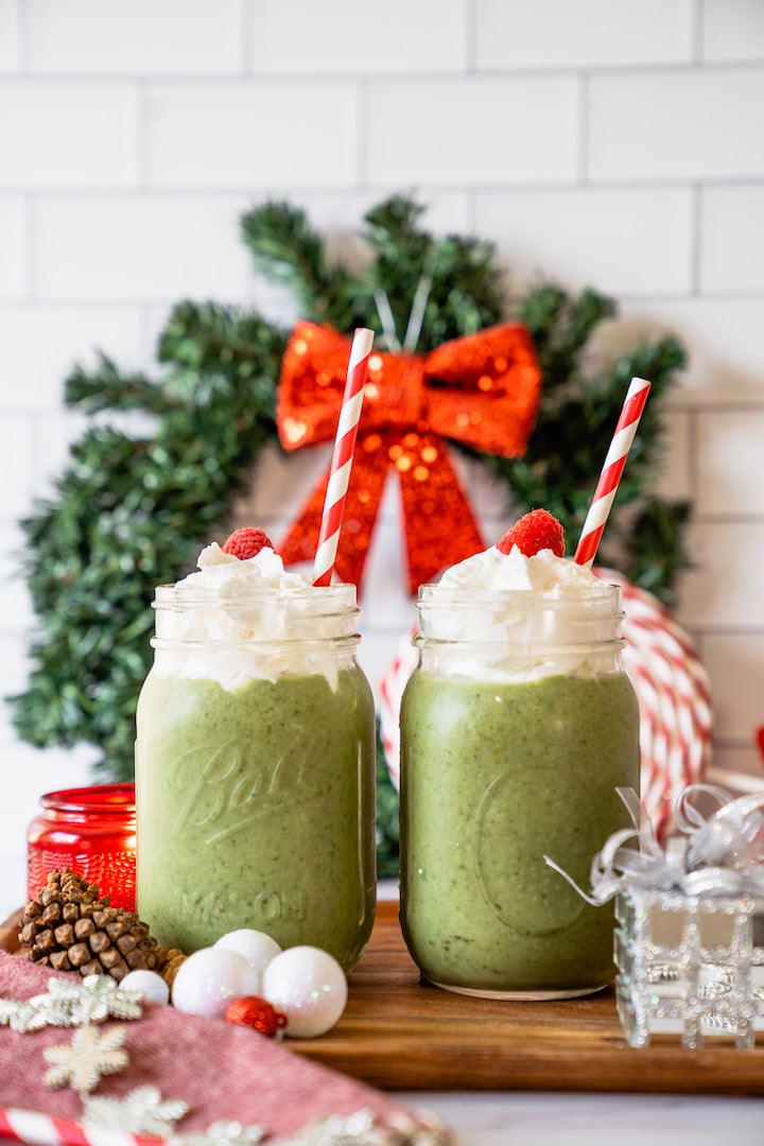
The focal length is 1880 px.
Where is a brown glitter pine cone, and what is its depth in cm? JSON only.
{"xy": [88, 932], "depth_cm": 58.5}
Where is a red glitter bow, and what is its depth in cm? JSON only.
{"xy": [406, 437], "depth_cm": 85.2}
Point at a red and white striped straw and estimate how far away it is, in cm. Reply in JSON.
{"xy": [343, 457], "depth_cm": 60.4}
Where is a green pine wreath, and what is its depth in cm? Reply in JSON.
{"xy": [229, 429], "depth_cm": 85.0}
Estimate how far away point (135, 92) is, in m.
0.884
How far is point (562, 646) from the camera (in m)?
0.581
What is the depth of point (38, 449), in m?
0.889
